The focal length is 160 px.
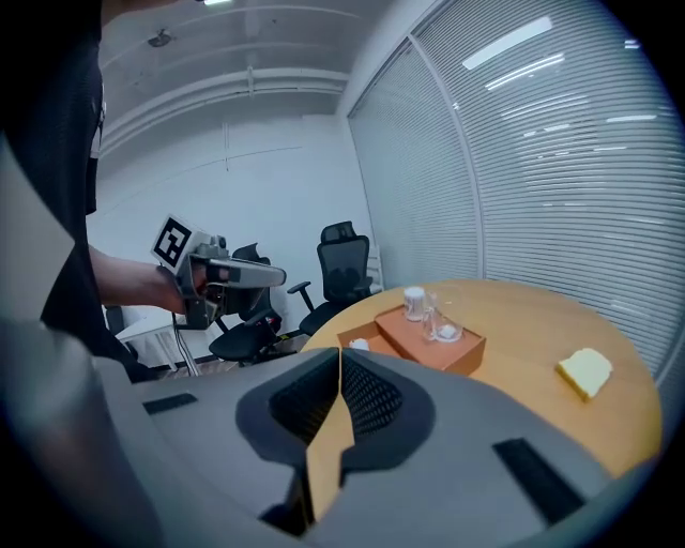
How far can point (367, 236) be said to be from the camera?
1.772m

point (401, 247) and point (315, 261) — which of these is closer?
point (401, 247)

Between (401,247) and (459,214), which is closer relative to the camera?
(459,214)

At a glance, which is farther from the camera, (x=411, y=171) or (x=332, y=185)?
(x=332, y=185)

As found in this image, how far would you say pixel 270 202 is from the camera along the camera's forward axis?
4.988 ft

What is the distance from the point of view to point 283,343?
67.09 inches

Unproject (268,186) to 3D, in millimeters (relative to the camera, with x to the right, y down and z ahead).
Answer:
(-797, -875, 1490)

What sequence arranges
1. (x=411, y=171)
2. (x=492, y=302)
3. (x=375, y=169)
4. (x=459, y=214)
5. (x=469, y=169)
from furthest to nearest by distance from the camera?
(x=375, y=169) → (x=411, y=171) → (x=459, y=214) → (x=469, y=169) → (x=492, y=302)

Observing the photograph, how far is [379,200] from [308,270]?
1021 mm

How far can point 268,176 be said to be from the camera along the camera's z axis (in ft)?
4.834

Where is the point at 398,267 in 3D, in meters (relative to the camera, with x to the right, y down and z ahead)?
(0.505, -0.034, 1.471)

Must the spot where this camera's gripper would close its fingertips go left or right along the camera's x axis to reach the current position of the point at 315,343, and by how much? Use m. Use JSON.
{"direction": "left", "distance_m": 0.087}

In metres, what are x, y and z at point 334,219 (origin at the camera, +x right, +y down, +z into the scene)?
(-0.112, -0.562, 1.747)

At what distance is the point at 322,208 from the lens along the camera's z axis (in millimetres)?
1694

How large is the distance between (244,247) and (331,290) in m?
0.901

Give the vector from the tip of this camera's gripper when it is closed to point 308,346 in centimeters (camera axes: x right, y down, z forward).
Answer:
(-10.6, 18.5, 37.1)

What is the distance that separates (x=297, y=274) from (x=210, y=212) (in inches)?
44.58

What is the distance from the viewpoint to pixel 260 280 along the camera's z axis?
0.634 feet

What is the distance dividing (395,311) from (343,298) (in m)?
1.040

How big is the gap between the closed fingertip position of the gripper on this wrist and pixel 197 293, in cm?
19.6

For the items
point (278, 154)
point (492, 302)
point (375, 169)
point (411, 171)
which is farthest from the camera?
point (278, 154)

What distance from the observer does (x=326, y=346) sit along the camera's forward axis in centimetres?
46.5

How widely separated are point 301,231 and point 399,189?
1.046 meters

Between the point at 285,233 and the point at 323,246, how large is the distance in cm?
46.5

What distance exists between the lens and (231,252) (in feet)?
4.762

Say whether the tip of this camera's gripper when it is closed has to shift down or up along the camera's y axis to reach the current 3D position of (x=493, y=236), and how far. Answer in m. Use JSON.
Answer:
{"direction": "up", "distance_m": 0.229}

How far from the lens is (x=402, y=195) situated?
1159 millimetres
